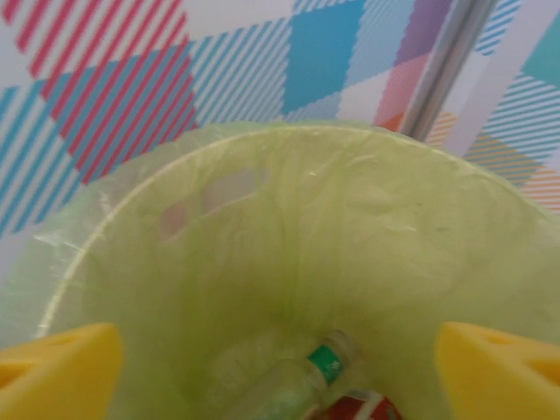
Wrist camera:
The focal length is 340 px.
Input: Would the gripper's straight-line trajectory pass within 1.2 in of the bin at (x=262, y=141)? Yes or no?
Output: yes
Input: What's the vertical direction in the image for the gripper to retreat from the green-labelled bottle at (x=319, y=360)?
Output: up
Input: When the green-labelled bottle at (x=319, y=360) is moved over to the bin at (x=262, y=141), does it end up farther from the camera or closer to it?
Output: closer
